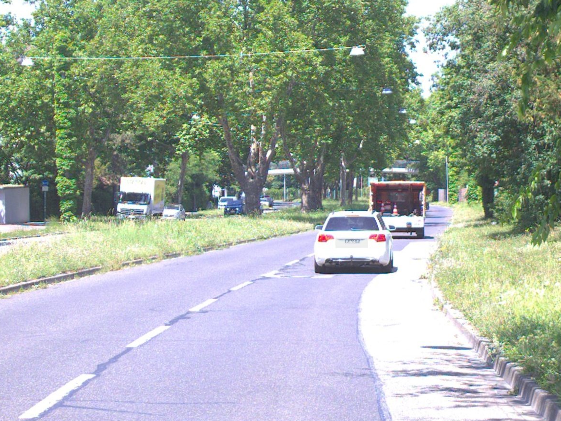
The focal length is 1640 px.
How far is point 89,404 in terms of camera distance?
12.7 meters

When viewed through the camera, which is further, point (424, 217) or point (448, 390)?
point (424, 217)

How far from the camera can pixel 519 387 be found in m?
14.2

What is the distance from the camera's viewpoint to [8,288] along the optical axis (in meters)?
27.1

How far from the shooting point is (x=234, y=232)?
186 feet

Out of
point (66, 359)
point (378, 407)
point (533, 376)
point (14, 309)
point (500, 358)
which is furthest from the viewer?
point (14, 309)

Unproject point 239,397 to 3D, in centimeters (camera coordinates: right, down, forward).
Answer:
(-33, 151, 1336)

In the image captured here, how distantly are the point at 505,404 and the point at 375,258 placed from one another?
2272 centimetres

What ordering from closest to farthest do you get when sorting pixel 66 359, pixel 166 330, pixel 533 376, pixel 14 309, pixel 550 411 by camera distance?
pixel 550 411
pixel 533 376
pixel 66 359
pixel 166 330
pixel 14 309

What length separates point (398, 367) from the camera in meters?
16.2

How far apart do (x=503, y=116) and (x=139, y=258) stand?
14519 mm

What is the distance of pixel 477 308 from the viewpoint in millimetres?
22536

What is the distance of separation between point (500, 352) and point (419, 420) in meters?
4.27

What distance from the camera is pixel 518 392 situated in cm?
1410

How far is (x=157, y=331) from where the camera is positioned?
20472 mm

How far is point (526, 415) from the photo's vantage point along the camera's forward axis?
12.5 metres

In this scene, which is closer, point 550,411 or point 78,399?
point 550,411

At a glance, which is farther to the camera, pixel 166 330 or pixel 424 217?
pixel 424 217

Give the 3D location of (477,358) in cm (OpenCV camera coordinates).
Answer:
(208, 155, 1734)

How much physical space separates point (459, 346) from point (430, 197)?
2007 inches

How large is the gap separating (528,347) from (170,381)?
3364 mm

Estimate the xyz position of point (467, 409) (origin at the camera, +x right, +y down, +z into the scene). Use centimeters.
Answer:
(147, 155, 1292)

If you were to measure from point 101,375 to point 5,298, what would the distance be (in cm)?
1166
